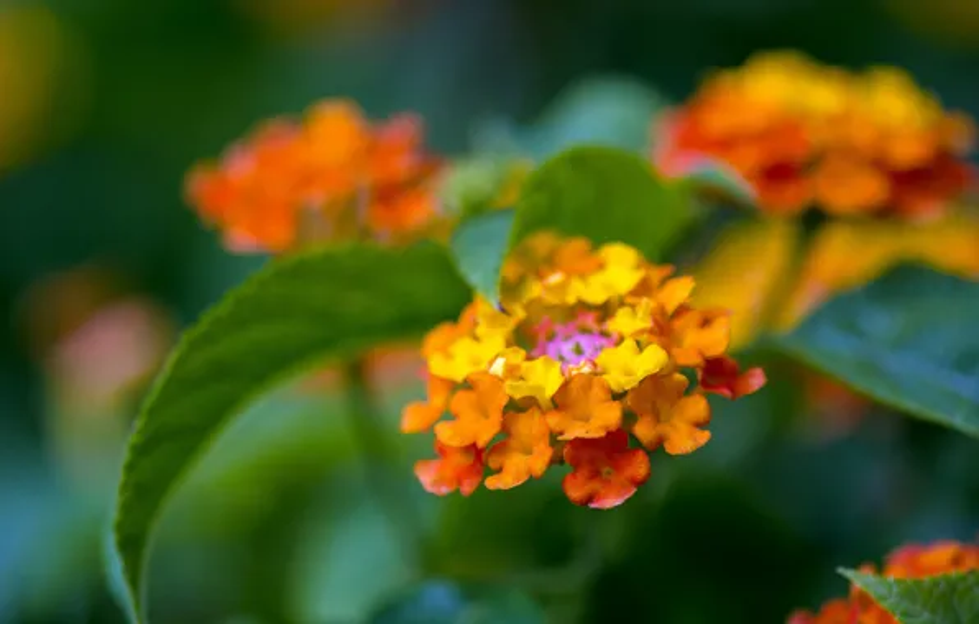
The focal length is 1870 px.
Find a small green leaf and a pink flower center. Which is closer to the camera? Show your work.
Small green leaf: at (603, 201), depth ≈ 19.9 cm
Pink flower center: at (570, 342), depth ≈ 17.7 cm
Comparison: 17.7 < 19.9
Closer: pink flower center
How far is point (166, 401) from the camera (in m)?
0.183
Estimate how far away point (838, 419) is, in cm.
25.2
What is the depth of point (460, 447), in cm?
17.1
